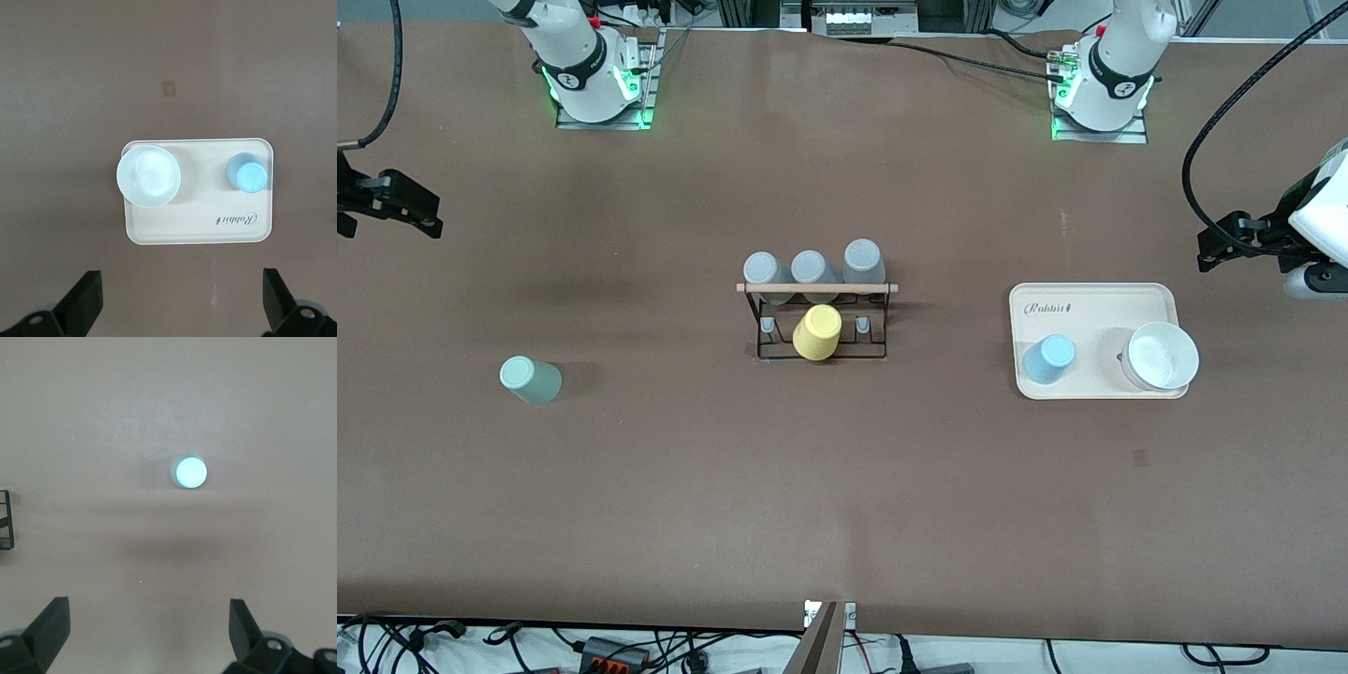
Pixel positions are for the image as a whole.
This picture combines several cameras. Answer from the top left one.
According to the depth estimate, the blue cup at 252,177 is 0.46m from the camera.
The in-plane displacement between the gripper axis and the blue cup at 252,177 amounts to 0.10m right and 0.03m up.
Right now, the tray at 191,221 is 0.42m from the gripper tips.
